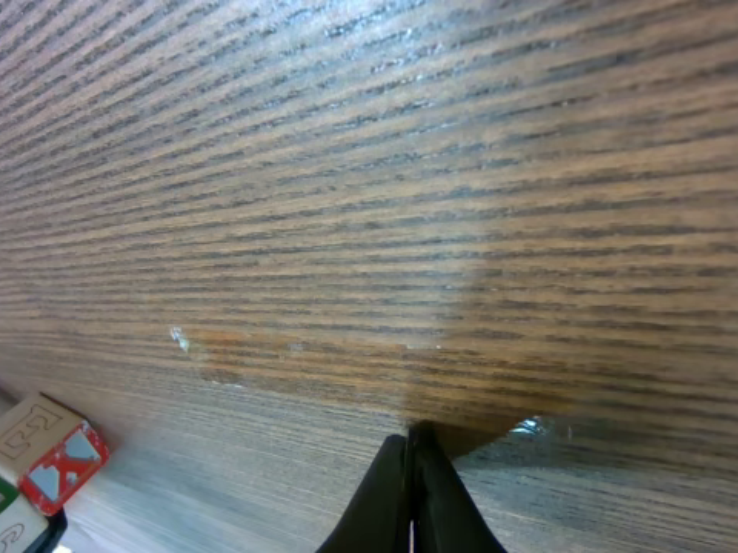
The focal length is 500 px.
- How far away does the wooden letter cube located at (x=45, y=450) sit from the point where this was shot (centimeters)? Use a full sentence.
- From the viewpoint of this photo, the wooden letter cube located at (x=45, y=450) is 18.6 cm away.
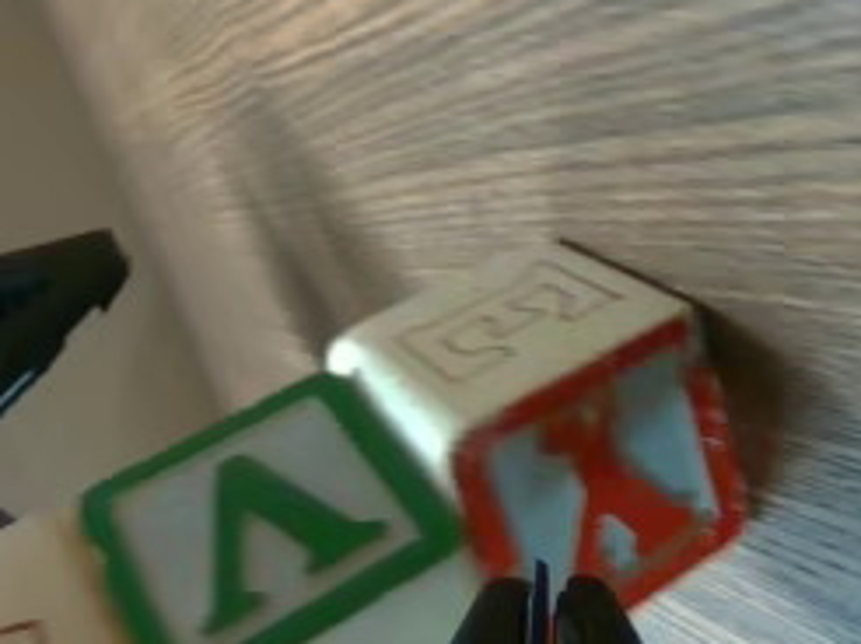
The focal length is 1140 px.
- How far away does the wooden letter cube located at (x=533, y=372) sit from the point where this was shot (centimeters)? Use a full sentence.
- From the viewpoint of this photo, the wooden letter cube located at (x=533, y=372) is 10.9 cm away.
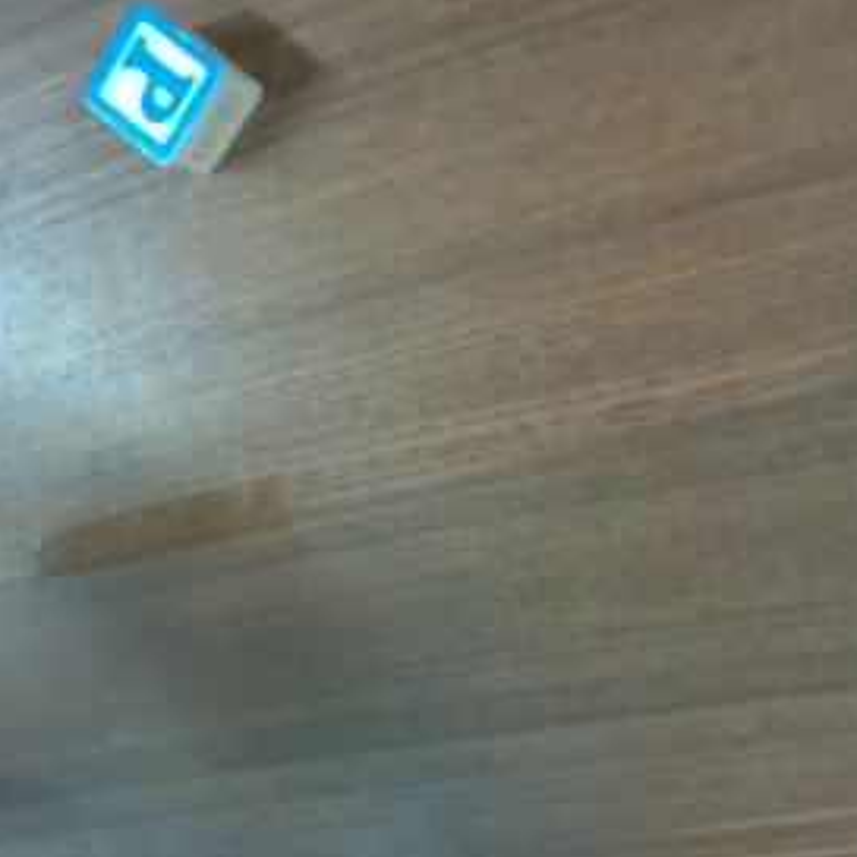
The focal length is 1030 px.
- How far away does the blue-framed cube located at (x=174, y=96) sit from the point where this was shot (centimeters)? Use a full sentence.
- From the viewpoint of this photo, the blue-framed cube located at (x=174, y=96) is 25.8 cm away.
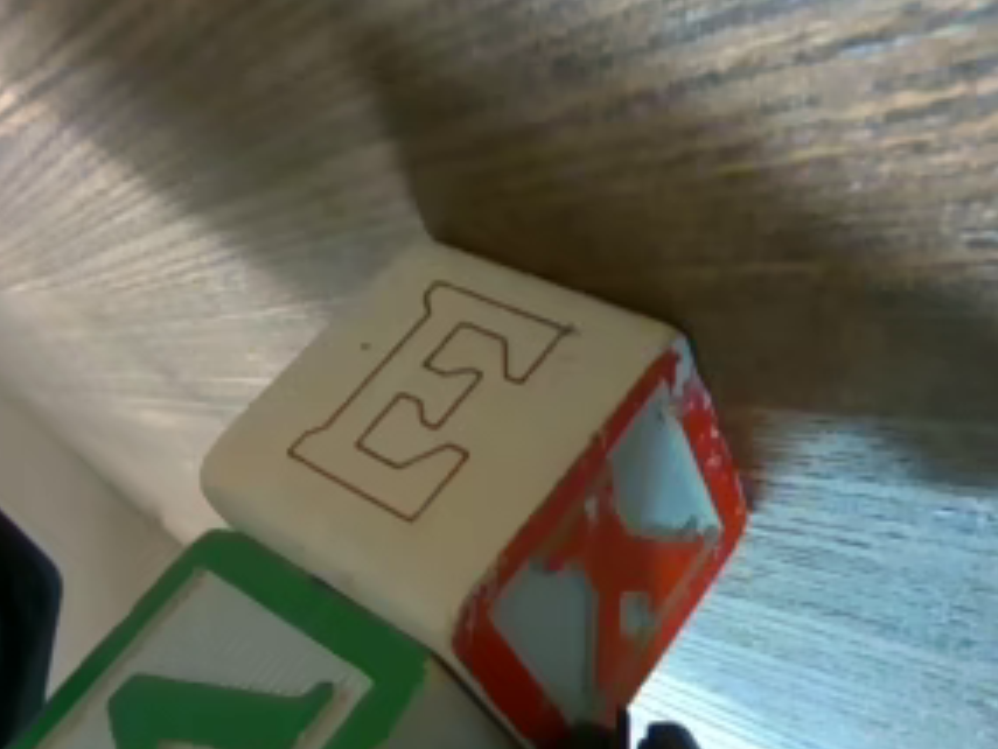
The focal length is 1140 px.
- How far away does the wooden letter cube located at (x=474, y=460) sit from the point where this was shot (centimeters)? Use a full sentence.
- From the viewpoint of this photo, the wooden letter cube located at (x=474, y=460) is 8.3 cm away.
